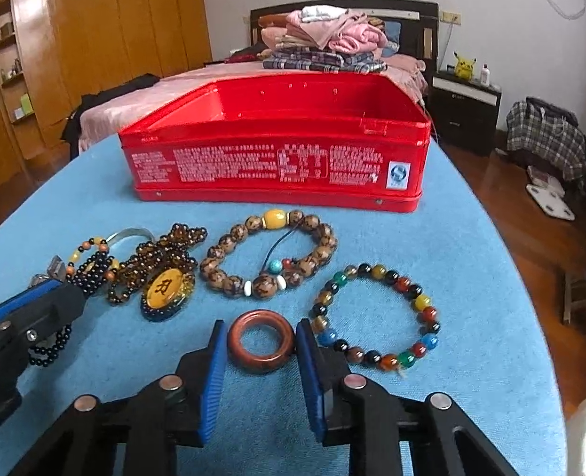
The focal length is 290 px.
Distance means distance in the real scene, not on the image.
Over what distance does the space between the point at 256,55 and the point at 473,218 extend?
2551 mm

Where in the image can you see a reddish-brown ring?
(260, 341)

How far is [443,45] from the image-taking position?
63.62 inches

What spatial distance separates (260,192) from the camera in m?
0.213

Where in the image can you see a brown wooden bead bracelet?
(236, 232)

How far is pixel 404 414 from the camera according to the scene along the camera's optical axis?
0.067 metres

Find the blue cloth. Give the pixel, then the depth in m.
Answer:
(473, 263), 0.162 m

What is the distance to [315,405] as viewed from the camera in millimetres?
73

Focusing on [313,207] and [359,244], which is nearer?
[359,244]

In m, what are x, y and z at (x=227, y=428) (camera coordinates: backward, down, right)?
(-0.096, 0.077, -0.024)

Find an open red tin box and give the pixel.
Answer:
[276, 159]

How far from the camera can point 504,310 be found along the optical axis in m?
0.131

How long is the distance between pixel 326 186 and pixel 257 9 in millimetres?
3271

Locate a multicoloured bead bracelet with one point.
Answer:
[415,292]

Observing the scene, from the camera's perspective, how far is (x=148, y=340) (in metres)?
0.129

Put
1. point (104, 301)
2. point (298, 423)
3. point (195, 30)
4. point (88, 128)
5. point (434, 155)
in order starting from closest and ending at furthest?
point (298, 423) → point (104, 301) → point (434, 155) → point (88, 128) → point (195, 30)

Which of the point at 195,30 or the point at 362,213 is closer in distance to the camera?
the point at 362,213

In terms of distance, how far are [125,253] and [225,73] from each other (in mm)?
1582

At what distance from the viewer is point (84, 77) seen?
2.084 meters

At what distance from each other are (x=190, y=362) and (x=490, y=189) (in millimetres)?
1644

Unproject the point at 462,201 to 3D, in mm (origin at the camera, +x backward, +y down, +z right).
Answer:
(-220, -33, 148)

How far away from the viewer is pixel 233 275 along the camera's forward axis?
0.489 ft
